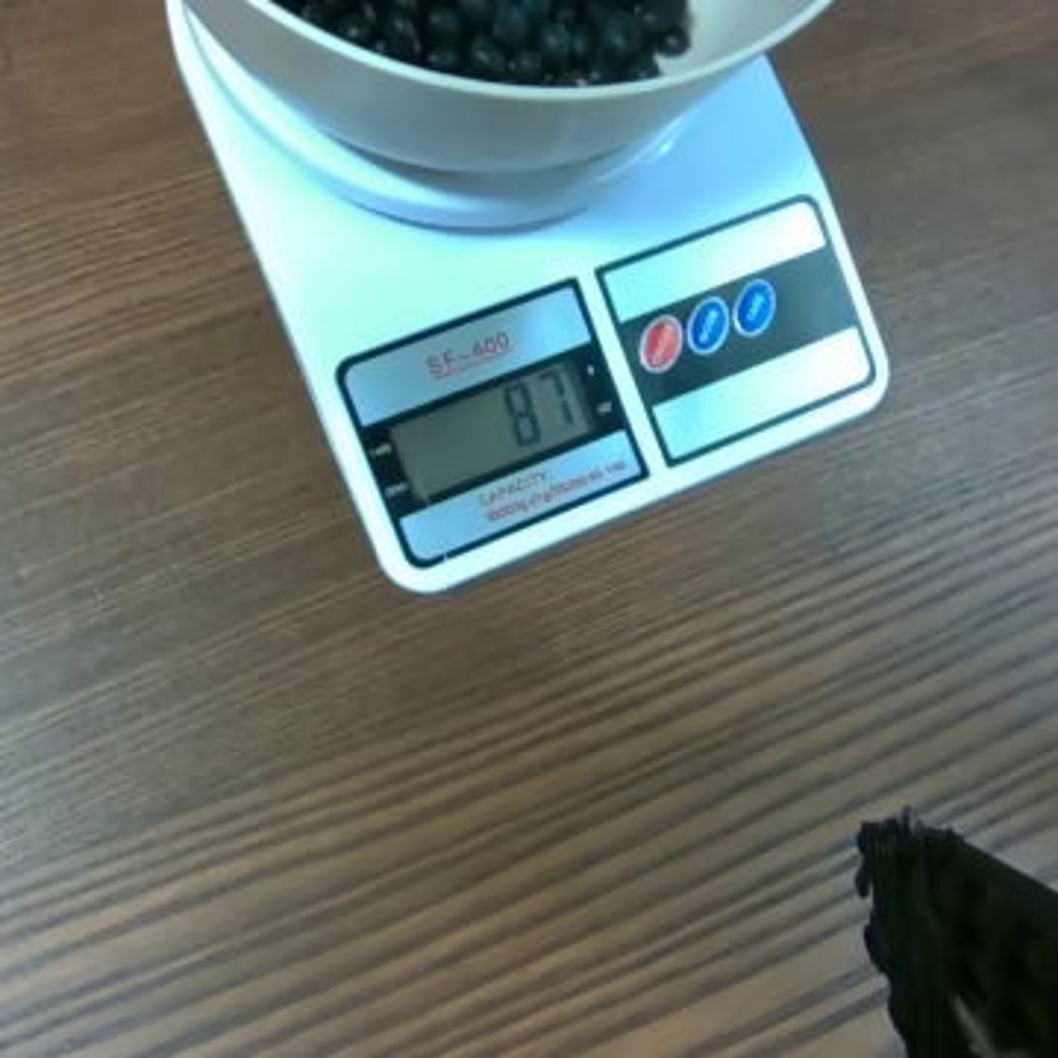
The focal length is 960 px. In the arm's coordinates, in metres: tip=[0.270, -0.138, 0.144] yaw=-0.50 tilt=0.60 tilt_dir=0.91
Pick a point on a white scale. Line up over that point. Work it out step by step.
White scale: at (742, 398)
Where the gripper would land: (376, 742)
Gap right in the image ~ 0.095 m
Gap up in the image ~ 0.092 m
Image right, in the arm's axes = (cos(yaw), sin(yaw)) = (cos(-0.50), sin(-0.50)) = (0.878, -0.479)
Image up, in the arm's axes = (-sin(yaw), cos(yaw)) = (0.479, 0.878)
Move = gap right * image right + gap up * image up = 0.095 * (0.878, -0.479) + 0.092 * (0.479, 0.878) = (0.127, 0.035) m
Goal = tip + move = (0.270, -0.138) + (0.127, 0.035) = (0.397, -0.103) m
Length of the move = sqrt(0.127**2 + 0.035**2) = 0.132 m
Lined up before the move (within 0.02 m)? 0.132 >= 0.02, so no
